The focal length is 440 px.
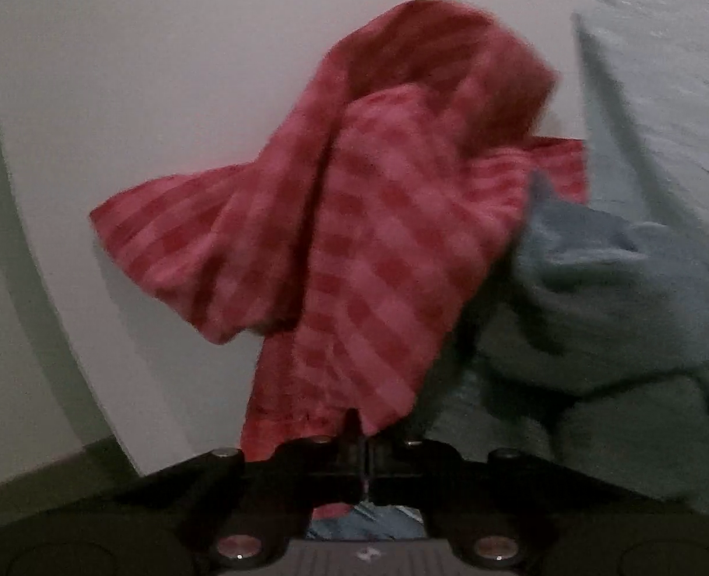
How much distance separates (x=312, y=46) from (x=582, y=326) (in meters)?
0.165

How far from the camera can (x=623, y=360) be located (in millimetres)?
141

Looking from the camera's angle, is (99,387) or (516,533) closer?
(516,533)

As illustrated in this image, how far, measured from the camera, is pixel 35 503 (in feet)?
0.720

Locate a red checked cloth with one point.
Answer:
(368, 219)

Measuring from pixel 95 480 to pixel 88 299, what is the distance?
0.562 ft

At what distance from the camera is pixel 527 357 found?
0.154 metres

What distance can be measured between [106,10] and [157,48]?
30 millimetres

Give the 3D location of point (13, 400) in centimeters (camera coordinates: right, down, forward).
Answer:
(-21.6, 7.0, 20.3)

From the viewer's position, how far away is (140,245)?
5.75 inches

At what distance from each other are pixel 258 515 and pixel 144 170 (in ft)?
0.474

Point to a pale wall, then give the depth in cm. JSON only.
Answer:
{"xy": [192, 39], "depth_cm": 14.9}

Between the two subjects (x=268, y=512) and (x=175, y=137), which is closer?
(x=268, y=512)

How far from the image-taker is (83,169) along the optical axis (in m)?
0.144

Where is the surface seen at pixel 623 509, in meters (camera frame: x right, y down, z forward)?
(0.048, 0.040, 0.059)

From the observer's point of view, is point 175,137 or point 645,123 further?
point 645,123

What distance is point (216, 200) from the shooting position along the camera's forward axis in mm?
152

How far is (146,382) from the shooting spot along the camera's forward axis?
0.587 feet

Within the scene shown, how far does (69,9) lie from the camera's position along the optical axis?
0.382 ft
